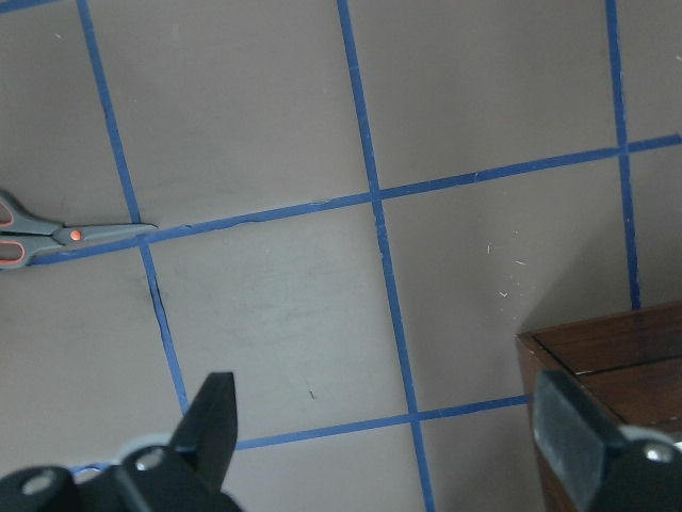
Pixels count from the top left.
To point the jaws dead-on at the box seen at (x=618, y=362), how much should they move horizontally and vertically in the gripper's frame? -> Right 7.8 inches, down 3.7 inches.
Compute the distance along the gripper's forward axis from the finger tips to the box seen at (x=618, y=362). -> Approx. 8.9 inches.
